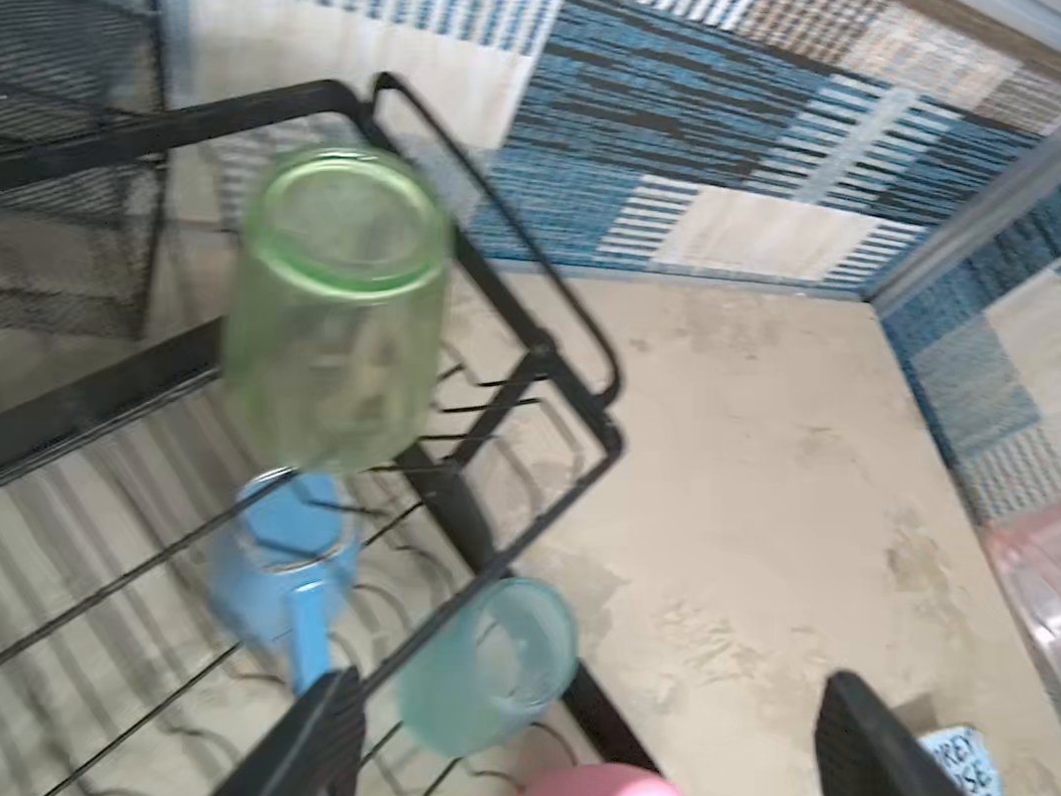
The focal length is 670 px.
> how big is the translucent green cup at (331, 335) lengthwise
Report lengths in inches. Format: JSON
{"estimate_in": 4.5}
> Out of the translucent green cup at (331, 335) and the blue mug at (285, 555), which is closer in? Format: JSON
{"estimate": "translucent green cup"}
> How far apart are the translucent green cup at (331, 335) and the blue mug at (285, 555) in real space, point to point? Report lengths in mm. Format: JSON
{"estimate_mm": 141}
